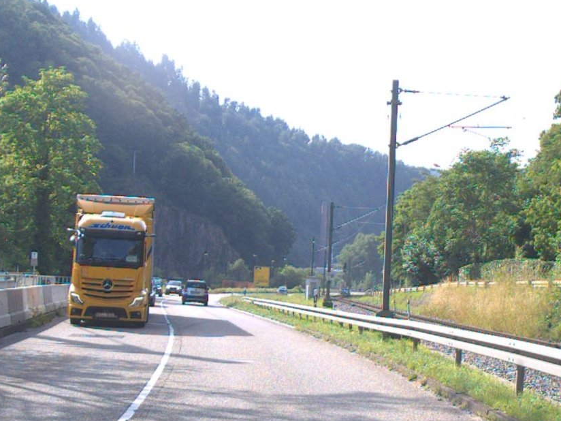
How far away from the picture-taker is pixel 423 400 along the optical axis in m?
14.9

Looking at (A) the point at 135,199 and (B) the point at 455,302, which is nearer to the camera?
(A) the point at 135,199

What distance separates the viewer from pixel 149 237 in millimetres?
37709

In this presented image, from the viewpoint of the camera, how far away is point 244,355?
2327 centimetres

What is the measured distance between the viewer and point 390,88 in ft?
115

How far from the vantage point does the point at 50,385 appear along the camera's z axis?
16232 millimetres

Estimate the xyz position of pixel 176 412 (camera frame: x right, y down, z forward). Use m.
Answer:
(-1.23, 2.28, 12.97)

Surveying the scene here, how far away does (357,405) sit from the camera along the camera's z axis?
1399 cm

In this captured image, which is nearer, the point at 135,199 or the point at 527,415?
the point at 527,415

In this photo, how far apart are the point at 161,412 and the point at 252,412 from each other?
3.59 ft

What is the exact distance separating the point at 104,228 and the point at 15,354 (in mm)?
13848

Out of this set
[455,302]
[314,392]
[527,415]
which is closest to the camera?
[527,415]

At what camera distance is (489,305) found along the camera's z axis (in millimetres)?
45623

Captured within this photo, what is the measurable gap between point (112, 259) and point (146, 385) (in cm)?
1966

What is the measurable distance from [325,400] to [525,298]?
2743 centimetres

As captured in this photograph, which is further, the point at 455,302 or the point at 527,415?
the point at 455,302

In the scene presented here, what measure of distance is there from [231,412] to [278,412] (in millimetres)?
558

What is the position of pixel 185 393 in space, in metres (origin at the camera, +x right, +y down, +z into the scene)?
(-1.32, 2.43, 15.25)

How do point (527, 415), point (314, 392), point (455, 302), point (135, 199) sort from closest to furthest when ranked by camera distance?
point (527, 415) → point (314, 392) → point (135, 199) → point (455, 302)

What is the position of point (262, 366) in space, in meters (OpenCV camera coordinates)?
(-0.33, 2.75, 20.25)

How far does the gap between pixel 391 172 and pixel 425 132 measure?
1640 mm

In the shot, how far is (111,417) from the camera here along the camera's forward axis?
40.8ft

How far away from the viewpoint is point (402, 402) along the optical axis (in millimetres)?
14553
